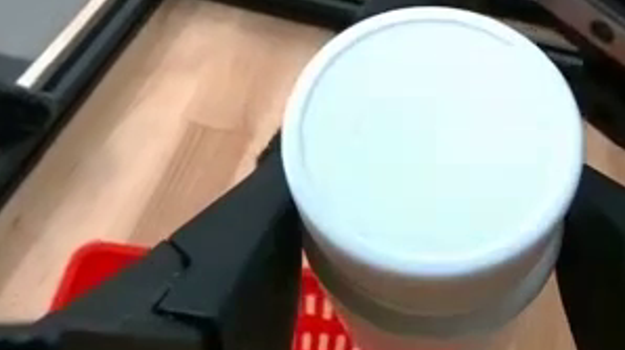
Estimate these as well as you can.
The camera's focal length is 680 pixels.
> Is the white cap at (433, 135) small enough across to fit between gripper fingers set to 0.08 m?
yes
> Horizontal centring check: should the white cap at (433, 135) move left or right, with the camera held still?
left
